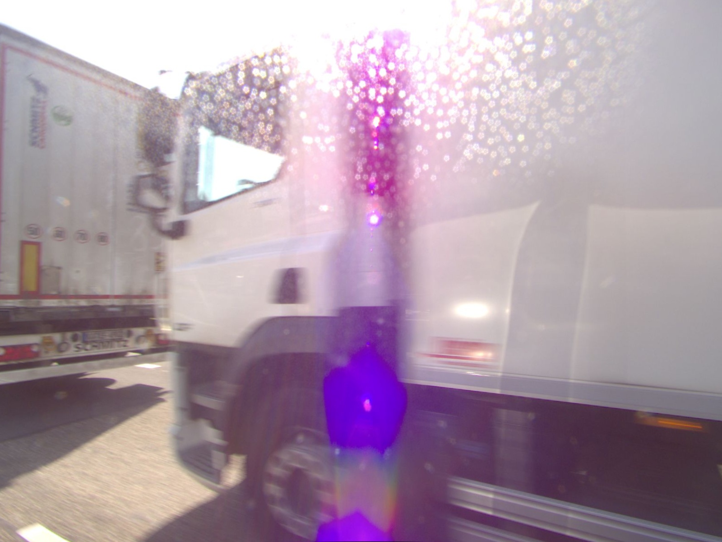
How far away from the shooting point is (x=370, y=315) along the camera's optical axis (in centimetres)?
240

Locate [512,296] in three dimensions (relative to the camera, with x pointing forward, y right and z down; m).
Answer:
(1.52, 0.52, 0.09)

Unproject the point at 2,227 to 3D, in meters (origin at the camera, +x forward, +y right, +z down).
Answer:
(4.69, -3.76, -0.44)

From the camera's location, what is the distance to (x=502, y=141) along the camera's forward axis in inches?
59.3

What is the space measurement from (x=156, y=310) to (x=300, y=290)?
114cm

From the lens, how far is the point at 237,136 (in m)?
2.15

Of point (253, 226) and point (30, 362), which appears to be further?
point (30, 362)

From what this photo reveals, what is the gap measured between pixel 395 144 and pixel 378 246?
1.55 feet

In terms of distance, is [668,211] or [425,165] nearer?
[668,211]

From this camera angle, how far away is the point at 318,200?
2.25 metres

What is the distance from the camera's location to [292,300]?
86.2 inches

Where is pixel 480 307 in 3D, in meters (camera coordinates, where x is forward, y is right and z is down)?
(1.65, 0.45, 0.13)

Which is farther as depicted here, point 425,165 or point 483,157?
point 425,165

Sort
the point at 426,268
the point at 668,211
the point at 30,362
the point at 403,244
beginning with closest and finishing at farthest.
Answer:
1. the point at 668,211
2. the point at 426,268
3. the point at 403,244
4. the point at 30,362

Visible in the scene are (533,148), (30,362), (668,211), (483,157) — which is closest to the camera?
(668,211)

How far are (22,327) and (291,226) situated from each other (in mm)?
4721

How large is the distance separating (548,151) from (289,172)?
4.41ft

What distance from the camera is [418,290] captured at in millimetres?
2017

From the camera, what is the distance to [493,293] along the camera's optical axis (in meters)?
1.51

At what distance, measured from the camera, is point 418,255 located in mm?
2051

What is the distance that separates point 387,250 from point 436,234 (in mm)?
596

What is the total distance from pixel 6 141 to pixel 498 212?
5.27 meters

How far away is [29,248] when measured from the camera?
4839 mm
